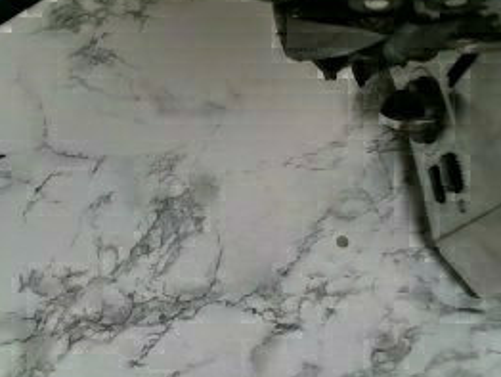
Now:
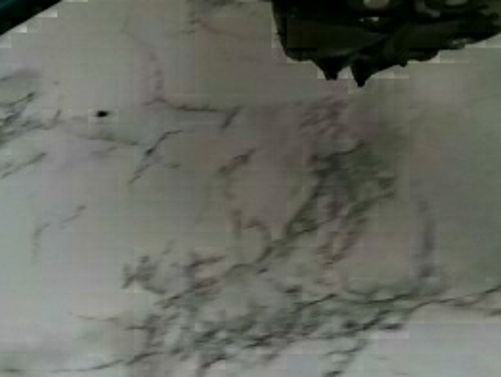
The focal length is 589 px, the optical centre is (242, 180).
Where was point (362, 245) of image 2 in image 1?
[177, 265]
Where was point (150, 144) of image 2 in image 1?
[38, 183]
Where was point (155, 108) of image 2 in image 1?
[42, 153]
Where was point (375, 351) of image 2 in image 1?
[175, 333]
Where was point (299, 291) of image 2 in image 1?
[135, 295]
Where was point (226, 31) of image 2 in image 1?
[97, 89]
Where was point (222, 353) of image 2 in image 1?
[83, 334]
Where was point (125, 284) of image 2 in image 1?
[20, 289]
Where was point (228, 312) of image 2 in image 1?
[88, 309]
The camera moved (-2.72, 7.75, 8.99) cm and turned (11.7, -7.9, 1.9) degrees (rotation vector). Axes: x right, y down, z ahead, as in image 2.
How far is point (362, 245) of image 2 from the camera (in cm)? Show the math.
Match in image 1: (177, 265)
Lens distortion: small
Corrected for the turn = (177, 265) rotated by (-11.7, 7.9, -1.9) degrees = (263, 394)
Parallax in y = 394 - 245 = 149 px
Pixels from centre = 394 - 180 = 214 px
Depth = (focal length * move down - pixels from centre * move ahead) / parallax = (589 * 7.75 - 214 * 8.99) / 149 = (4564.75 - 1923.86) / 149 = 2640.89 / 149 = 17.7 cm
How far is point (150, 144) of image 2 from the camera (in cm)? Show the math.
Match in image 1: (38, 183)
Lens distortion: small
Corrected for the turn = (38, 183) rotated by (-11.7, 7.9, -1.9) degrees = (124, 308)
Parallax in y = 308 - 144 = 164 px
Pixels from centre = 308 - 180 = 128 px
Depth = (focal length * move down - pixels from centre * move ahead) / parallax = (589 * 7.75 - 128 * 8.99) / 164 = (4564.75 - 1150.72) / 164 = 3414.03 / 164 = 20.8 cm
